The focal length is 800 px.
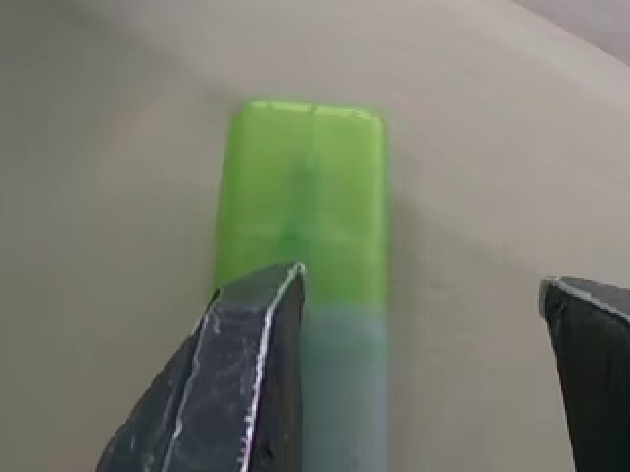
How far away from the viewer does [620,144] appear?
14.6 centimetres

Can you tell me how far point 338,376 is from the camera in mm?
113

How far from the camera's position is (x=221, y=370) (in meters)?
0.072

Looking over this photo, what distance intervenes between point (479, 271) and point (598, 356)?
5.0 cm

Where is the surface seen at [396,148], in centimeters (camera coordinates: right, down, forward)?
(1.5, -1.6, 14.1)

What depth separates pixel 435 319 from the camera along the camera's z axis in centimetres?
12.5

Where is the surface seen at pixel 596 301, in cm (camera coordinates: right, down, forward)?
(3.0, 0.7, 8.4)

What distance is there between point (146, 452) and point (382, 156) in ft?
0.237

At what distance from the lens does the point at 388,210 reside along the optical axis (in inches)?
5.32

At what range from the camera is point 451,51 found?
15.3 centimetres

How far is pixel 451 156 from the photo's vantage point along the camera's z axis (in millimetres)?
141

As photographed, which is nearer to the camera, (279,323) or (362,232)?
(279,323)

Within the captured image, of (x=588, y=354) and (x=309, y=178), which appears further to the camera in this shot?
(x=309, y=178)

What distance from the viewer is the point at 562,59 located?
15.5cm

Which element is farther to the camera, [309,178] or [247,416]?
[309,178]

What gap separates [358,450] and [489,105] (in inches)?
2.79

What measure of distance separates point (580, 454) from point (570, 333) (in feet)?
0.043

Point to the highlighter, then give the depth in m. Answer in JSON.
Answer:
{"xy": [309, 198], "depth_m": 0.121}
